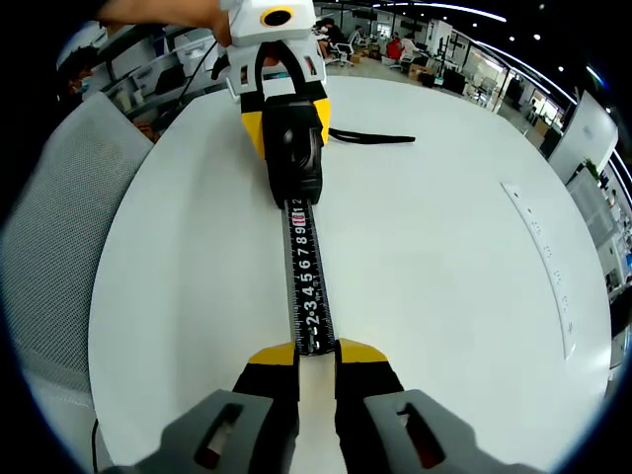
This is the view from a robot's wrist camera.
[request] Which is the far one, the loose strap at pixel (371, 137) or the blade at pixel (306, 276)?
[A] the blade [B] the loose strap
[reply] [B]
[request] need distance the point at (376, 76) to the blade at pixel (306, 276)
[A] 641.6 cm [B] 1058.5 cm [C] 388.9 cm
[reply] [C]
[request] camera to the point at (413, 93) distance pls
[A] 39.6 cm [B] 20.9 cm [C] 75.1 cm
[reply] [A]
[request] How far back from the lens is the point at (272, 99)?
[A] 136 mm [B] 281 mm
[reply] [A]
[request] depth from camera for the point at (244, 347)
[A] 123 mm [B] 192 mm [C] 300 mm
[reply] [A]
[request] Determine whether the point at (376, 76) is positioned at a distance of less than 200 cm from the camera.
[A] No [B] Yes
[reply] [A]
